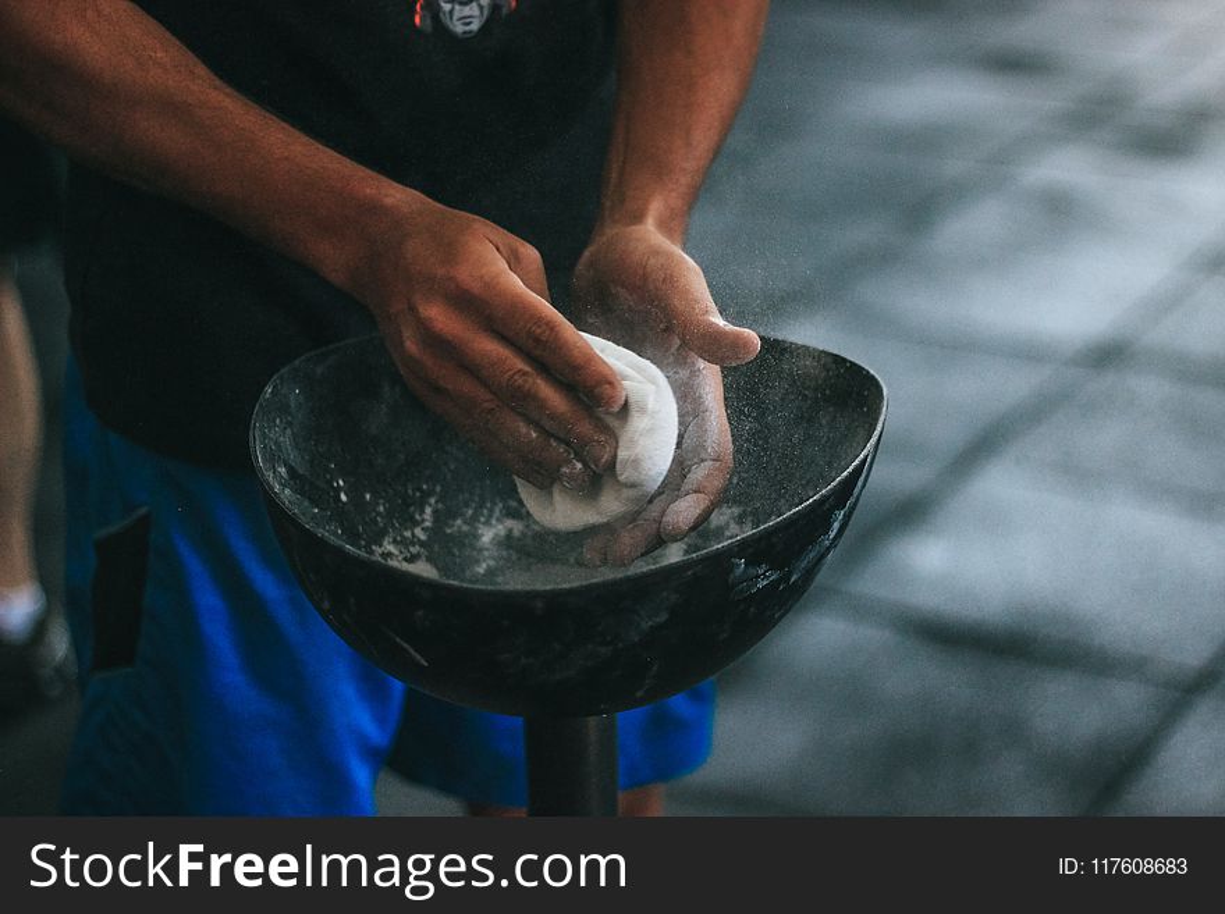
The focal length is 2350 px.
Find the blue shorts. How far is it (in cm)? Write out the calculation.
Position in the image: (259, 667)
Edge pixels: (70, 583), (671, 778)
Apparent span = sqrt((671 - 70)^2 + (778 - 583)^2) = 632 px
True span: about 43.1 cm
Distance from the camera = focal length * true span / apparent span = 2350 * 43.1 / 632 = 160.3 cm
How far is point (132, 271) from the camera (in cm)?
153.0
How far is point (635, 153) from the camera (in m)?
1.565
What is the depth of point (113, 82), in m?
1.406
